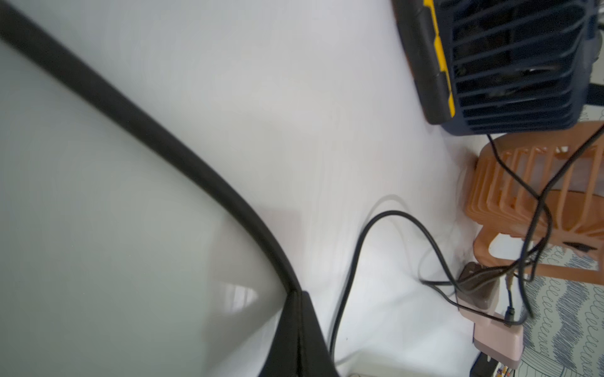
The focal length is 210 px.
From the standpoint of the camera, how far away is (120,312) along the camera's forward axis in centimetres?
6.4

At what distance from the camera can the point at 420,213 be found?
0.161 m

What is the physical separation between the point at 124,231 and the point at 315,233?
0.241ft

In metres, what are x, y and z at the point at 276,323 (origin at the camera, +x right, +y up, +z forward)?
(-0.010, -0.060, 0.097)

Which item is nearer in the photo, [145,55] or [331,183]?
[145,55]

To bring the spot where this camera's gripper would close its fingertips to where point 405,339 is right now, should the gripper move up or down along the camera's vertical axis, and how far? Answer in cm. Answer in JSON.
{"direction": "down", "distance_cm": 6.6}

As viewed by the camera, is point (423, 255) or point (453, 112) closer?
point (453, 112)

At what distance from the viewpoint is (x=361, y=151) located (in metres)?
0.115

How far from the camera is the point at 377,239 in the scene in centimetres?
13.4

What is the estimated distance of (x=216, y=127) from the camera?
7.2cm

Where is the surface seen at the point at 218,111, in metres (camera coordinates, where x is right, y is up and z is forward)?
(-0.027, 0.023, 0.071)

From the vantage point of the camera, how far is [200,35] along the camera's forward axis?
6.6cm

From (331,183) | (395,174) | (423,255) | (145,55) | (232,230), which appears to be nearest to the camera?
(145,55)

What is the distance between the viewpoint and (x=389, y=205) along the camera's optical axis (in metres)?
0.137

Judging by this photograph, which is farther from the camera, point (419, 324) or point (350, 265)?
point (419, 324)

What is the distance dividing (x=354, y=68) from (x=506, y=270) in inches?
8.81

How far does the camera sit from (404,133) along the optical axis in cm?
13.8

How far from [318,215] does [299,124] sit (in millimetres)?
42

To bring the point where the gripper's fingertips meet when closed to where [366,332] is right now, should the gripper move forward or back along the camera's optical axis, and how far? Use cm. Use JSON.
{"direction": "forward", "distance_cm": 4.2}

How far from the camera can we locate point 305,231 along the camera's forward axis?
0.329 feet

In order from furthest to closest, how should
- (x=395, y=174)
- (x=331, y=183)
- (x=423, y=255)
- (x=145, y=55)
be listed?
(x=423, y=255)
(x=395, y=174)
(x=331, y=183)
(x=145, y=55)

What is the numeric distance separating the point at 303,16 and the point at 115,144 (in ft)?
0.260

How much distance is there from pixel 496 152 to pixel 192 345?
23.7cm

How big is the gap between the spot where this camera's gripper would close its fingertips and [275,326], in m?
0.015

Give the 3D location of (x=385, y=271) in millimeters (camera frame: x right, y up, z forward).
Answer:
(59, -55, 143)

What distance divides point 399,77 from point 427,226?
11.1 cm

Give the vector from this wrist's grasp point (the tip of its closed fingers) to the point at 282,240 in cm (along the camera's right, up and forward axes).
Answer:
(-0.7, 2.7, -0.2)
